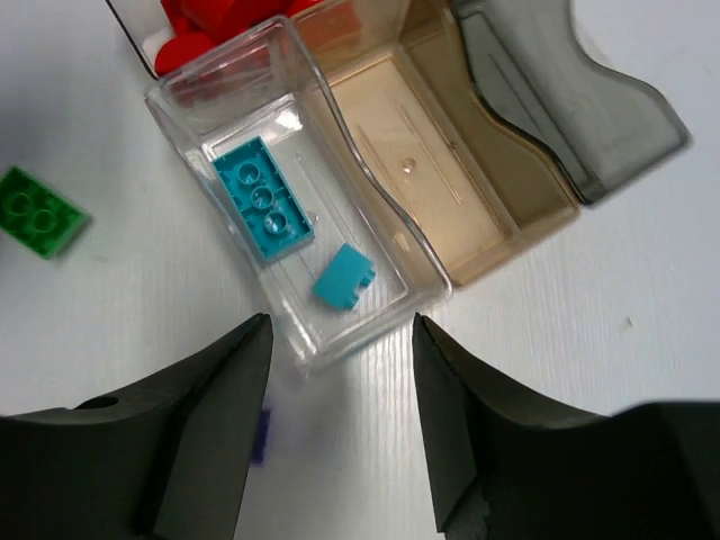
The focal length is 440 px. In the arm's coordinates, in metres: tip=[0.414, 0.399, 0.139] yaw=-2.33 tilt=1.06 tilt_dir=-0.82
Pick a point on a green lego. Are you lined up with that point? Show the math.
Green lego: at (38, 218)
Going straight down, the gripper lands at: (325, 337)
Offset right in the picture ≈ -0.158 m
Offset up in the picture ≈ 0.061 m
Picture right, in the arm's axes = (cos(yaw), sin(yaw)) = (cos(-2.33), sin(-2.33)) = (-0.688, -0.725)
Picture up, in the arm's axes = (-sin(yaw), cos(yaw)) = (0.725, -0.688)
Move = offset right × picture right + offset up × picture up = -0.158 × (-0.688, -0.725) + 0.061 × (0.725, -0.688) = (0.153, 0.073) m
Goal = tip + move = (0.414, 0.399) + (0.153, 0.073) = (0.567, 0.472) m
Length of the move = √(0.153² + 0.073²) = 0.170 m
Lined up (within 0.02 m)? 0.170 ≥ 0.02, so no
